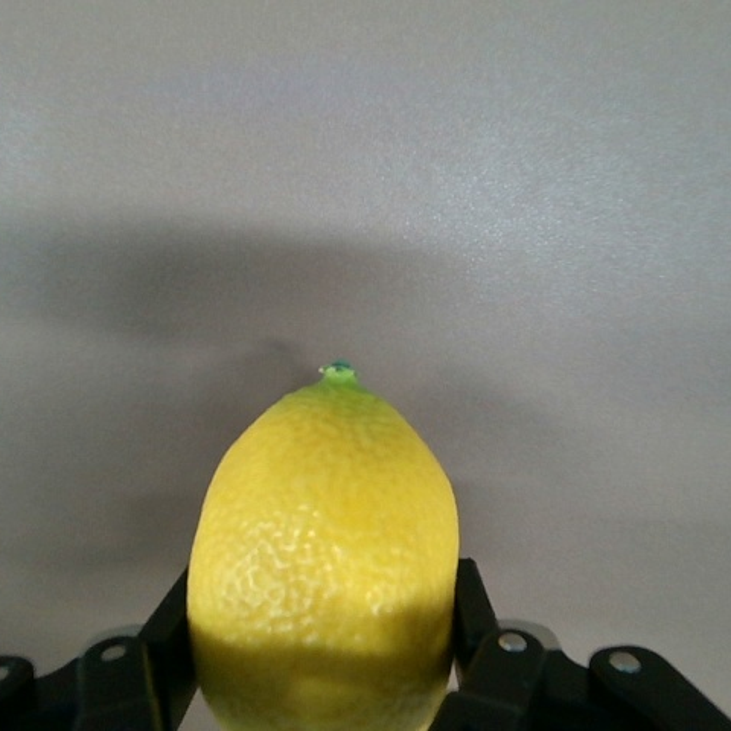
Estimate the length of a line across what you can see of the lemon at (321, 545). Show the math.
True size ≈ 5.6 cm
Edge pixels: (194, 545), (457, 545)
Size in the image = 457 - 194 = 263 px
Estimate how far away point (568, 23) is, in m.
0.170
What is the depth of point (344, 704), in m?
0.108
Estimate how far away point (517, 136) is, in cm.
17.6
